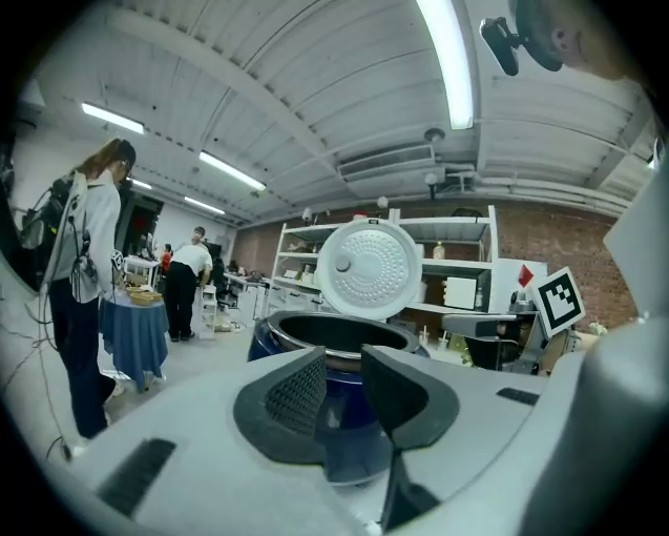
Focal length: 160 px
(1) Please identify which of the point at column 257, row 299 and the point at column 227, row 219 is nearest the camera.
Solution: the point at column 257, row 299
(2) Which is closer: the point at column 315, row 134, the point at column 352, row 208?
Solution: the point at column 315, row 134
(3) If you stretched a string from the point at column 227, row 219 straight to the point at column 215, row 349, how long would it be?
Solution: 4.55 meters
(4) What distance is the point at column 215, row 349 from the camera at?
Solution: 1.60 meters
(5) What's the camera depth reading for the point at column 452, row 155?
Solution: 1.45 meters
